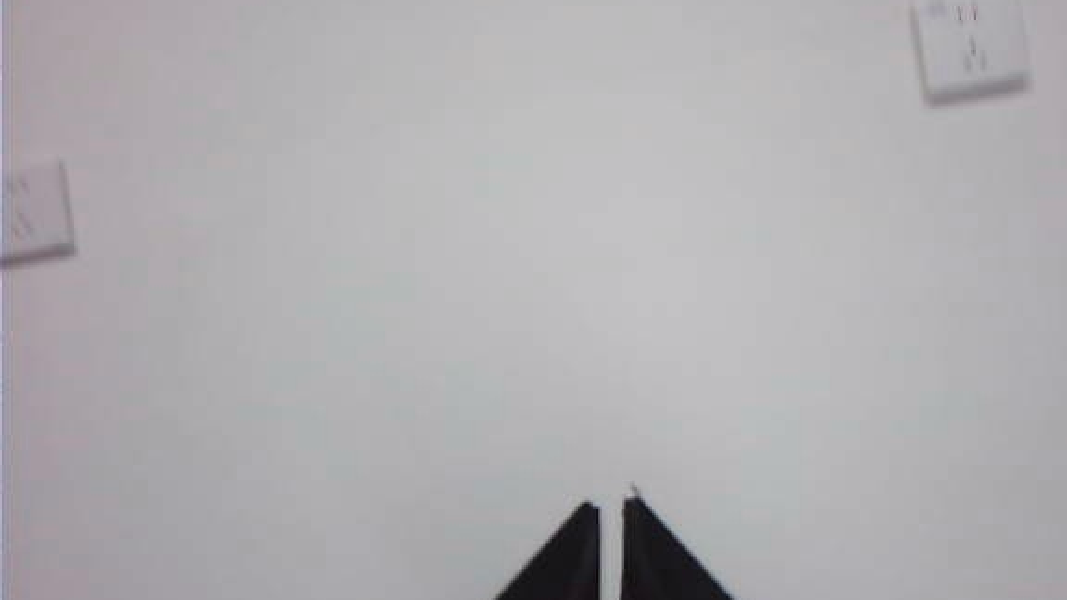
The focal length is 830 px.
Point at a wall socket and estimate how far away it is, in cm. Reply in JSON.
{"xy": [969, 34], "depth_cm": 72.4}
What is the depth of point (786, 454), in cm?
72.8
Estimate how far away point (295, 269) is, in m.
0.761
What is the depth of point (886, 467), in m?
0.720
